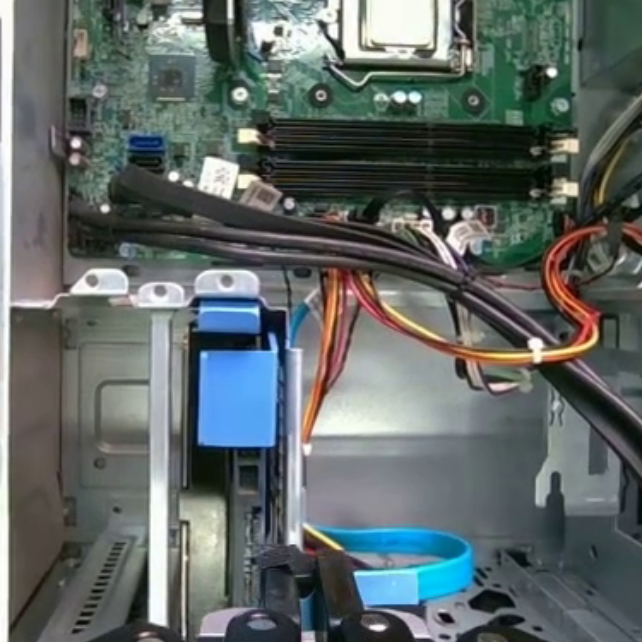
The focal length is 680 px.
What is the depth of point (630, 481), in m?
0.336
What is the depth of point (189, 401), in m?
0.187
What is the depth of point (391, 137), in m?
0.322
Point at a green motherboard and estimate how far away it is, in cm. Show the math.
Pixel: (146, 76)
Edges: (69, 47), (574, 47)
Size in pixels = 574 - 69 = 505 px
Real size ≈ 24.5 cm
Depth = focal length · real size / size in pixels = 680 · 24.5 / 505 = 33.0 cm
